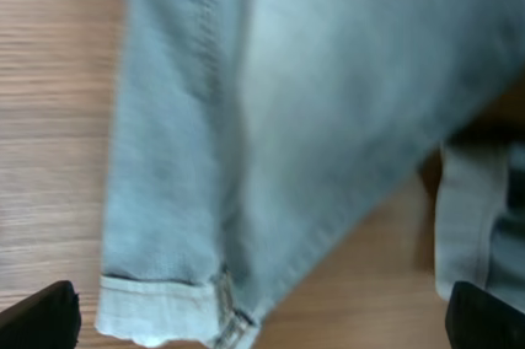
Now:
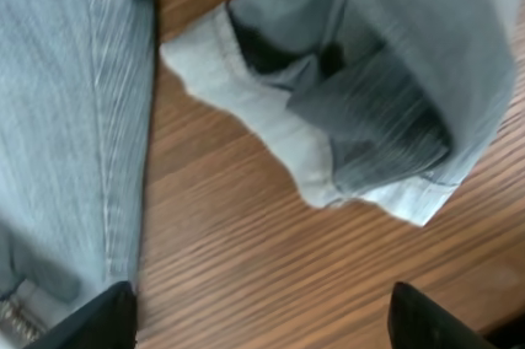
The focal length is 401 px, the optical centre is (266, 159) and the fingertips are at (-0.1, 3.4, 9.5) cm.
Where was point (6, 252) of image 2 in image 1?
[230, 231]
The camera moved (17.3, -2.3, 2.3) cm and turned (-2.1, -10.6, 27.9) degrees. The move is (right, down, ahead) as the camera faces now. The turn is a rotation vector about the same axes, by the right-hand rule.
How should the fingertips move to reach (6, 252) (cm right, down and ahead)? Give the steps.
Match in image 1: (230, 231)
Lens distortion: small
With the camera's turn undone = (230, 231) rotated by (2.1, 10.6, -27.9) degrees = (336, 208)
Disparity in x = 336 − 6 = 330 px
Pixels from centre = 336 − 266 = 70 px
Depth = (focal length × move right − pixels from centre × move ahead) ÷ disparity = (401 × 17.3 − 70 × 2.3) ÷ 330 = (6937.3 − 161) ÷ 330 = 6776.3 ÷ 330 = 20.5 cm
Right of the camera ≈ -13.5 cm
Down from the camera ≈ 4.8 cm
From the fingertips = (right, down, depth) − fingertips = (-13.5, 4.8, 20.5) − (-0.1, 3.4, 9.5) = (-13.4, 1.4, 11.0) cm
Between the fingers? no
